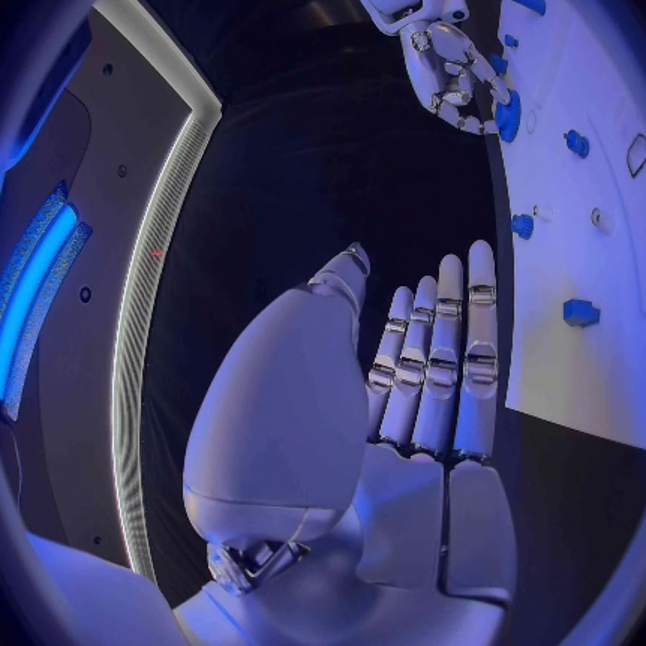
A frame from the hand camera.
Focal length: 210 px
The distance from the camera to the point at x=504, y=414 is 17.1 centimeters.
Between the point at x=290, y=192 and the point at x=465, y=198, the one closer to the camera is the point at x=465, y=198.
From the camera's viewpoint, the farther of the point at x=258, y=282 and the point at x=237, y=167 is the point at x=237, y=167.
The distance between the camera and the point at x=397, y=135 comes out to 62.8 centimeters.
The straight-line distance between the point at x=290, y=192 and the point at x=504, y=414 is 84.1 centimeters.
